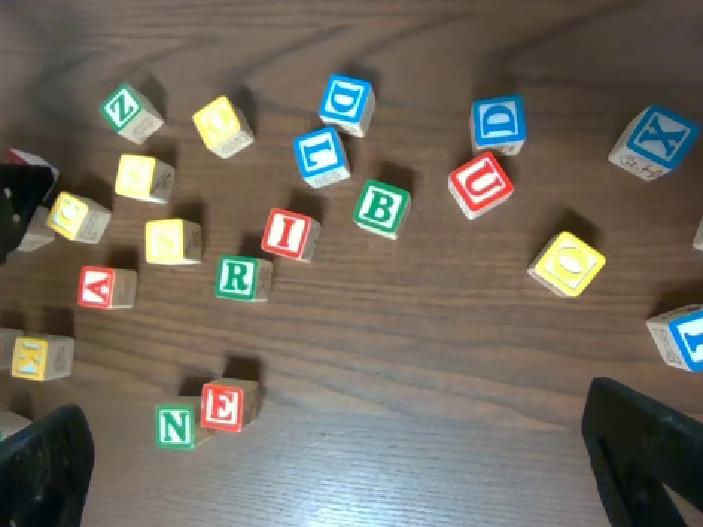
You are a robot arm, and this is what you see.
**Suppose someone at the camera is told the yellow block @ (216, 119) is rightward of the cube @ (568, 265). Were they told the truth? Return JSON.**
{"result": "no"}

**If x runs from the photo's left edge rightward, is the yellow block @ (216, 119)'s x minus the cube @ (568, 265)'s x positive? Return JSON.**
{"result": "no"}

